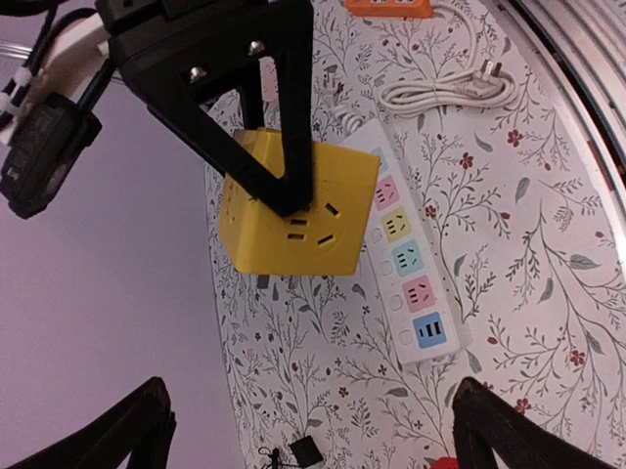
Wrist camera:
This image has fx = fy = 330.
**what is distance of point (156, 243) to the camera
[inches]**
about 26.0 in

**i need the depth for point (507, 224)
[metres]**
about 0.309 m

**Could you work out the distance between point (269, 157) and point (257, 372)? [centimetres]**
about 55.1 cm

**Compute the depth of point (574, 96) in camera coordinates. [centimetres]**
about 25.8 cm

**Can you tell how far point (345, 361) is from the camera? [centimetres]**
about 44.3 cm

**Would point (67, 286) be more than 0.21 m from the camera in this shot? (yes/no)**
yes

